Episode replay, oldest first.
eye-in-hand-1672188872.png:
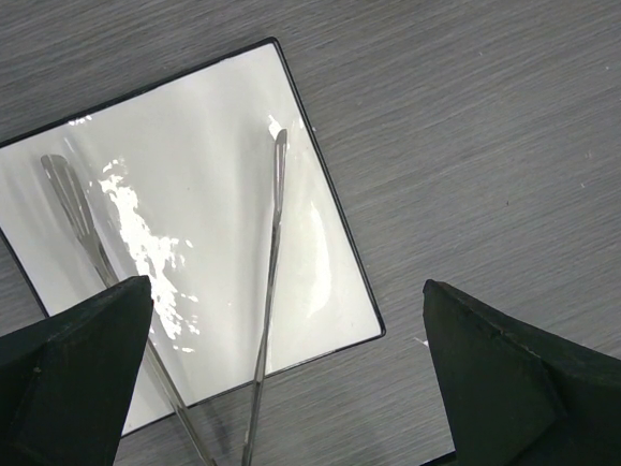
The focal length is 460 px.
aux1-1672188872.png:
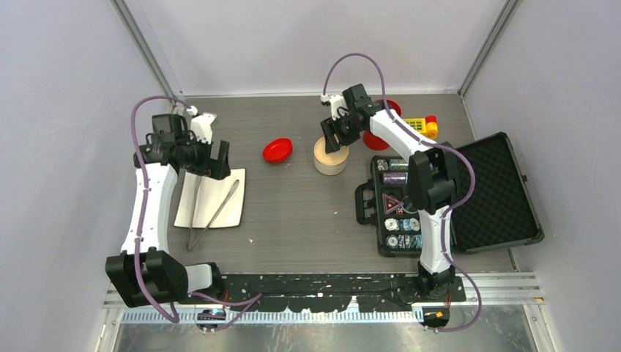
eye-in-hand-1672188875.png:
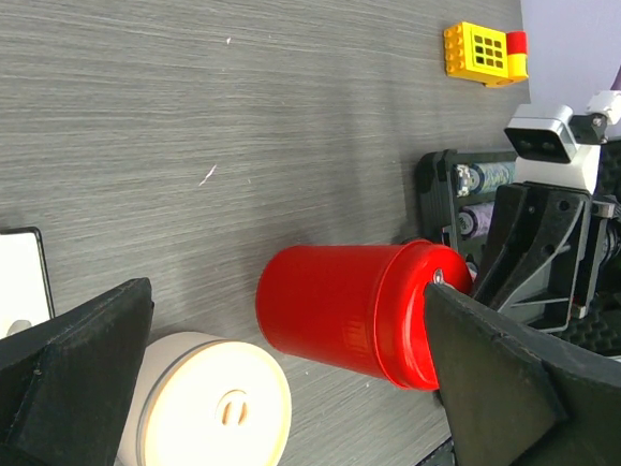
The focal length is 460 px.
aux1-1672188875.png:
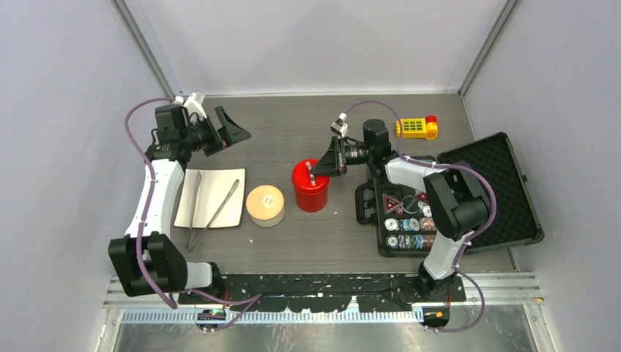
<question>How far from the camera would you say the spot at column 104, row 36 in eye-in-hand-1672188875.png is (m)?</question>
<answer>0.334 m</answer>
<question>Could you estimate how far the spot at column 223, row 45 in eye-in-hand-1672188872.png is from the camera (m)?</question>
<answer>0.307 m</answer>
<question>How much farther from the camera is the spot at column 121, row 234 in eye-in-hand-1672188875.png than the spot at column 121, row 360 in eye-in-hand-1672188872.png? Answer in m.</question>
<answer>0.217 m</answer>
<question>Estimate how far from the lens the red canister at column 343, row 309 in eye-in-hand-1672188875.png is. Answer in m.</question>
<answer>0.342 m</answer>
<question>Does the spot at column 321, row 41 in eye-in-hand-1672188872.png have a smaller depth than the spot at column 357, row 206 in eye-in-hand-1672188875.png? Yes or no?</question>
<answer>yes</answer>
